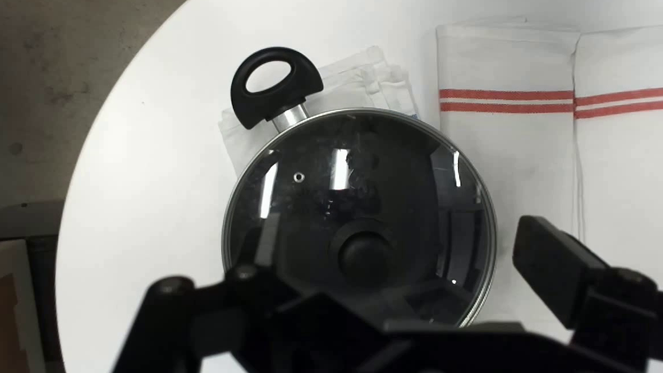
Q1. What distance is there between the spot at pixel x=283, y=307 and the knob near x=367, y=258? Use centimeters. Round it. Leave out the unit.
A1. 24

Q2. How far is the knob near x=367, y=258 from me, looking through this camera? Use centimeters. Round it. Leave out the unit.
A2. 33

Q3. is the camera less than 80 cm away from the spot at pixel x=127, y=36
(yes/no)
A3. No

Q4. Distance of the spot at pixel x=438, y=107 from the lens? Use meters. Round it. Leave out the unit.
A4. 0.48

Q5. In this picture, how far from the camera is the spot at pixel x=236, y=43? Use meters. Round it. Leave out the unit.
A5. 0.47

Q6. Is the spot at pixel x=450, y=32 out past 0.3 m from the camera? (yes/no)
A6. Yes

